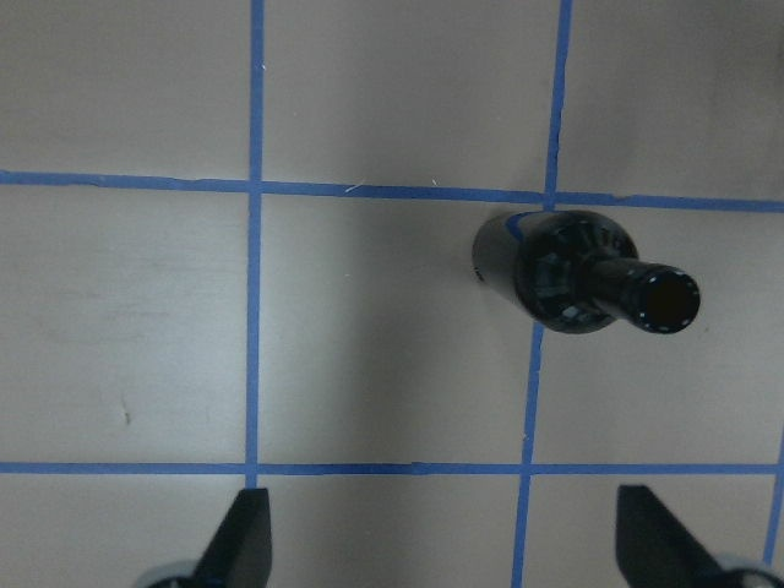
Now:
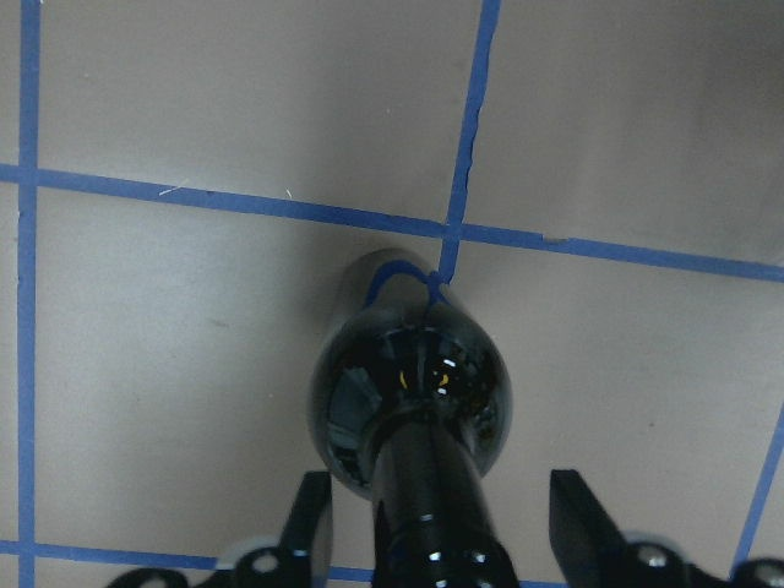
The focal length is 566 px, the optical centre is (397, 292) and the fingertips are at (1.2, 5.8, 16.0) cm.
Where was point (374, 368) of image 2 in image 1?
[558, 249]
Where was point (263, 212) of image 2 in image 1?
[417, 197]
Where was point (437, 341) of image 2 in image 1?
[591, 227]
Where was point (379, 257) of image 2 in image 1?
[501, 218]
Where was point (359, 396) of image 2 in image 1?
[551, 265]
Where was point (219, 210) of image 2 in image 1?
[387, 198]
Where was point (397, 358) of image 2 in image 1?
[569, 240]
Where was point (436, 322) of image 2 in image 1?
[585, 218]
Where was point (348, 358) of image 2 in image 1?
[536, 253]
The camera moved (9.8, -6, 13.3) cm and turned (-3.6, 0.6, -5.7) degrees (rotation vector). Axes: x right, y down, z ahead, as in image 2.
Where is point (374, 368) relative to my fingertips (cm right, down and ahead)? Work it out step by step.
In image 1: (558, 249)
Lens distortion: small
Without the rotation = (558, 249) rotated by (3.6, -0.6, 5.7) degrees = (558, 229)
Shift in x = 558 - 374 = 184 px
Pixels from centre = 558 - 397 = 161 px
Depth = (focal length × move right - pixels from centre × move ahead) / shift = (566 × 9.8 - 161 × 13.3) / 184 = (5546.8 - 2141.3) / 184 = 3405.5 / 184 = 18.5 cm
Right of the camera = (x - centre x) × depth / focal length = (374 - 397) × 18.5 / 566 = -0.8 cm
Down from the camera = (y - centre y) × depth / focal length = (368 - 292) × 18.5 / 566 = 2.5 cm
From the fingertips = (right, down, depth) - fingertips = (-0.8, 2.5, 18.5) - (1.2, 5.8, 16.0) = (-2.0, -3.3, 2.5) cm
Would the fingertips close on that exact spot? no
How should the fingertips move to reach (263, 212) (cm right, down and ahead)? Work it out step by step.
In image 1: (417, 197)
Lens distortion: small
Without the rotation = (417, 197) rotated by (3.6, -0.6, 5.7) degrees = (423, 162)
Shift in x = 423 - 263 = 160 px
Pixels from centre = 423 - 397 = 26 px
Depth = (focal length × move right - pixels from centre × move ahead) / shift = (566 × 9.8 - 26 × 13.3) / 160 = (5546.8 - 345.8) / 160 = 5201 / 160 = 32.5 cm
Right of the camera = (x - centre x) × depth / focal length = (263 - 397) × 32.5 / 566 = -7.7 cm
Down from the camera = (y - centre y) × depth / focal length = (212 - 292) × 32.5 / 566 = -4.6 cm
From the fingertips = (right, down, depth) - fingertips = (-7.7, -4.6, 32.5) - (1.2, 5.8, 16.0) = (-8.9, -10.4, 16.5) cm
Would the fingertips close on that exact spot? no
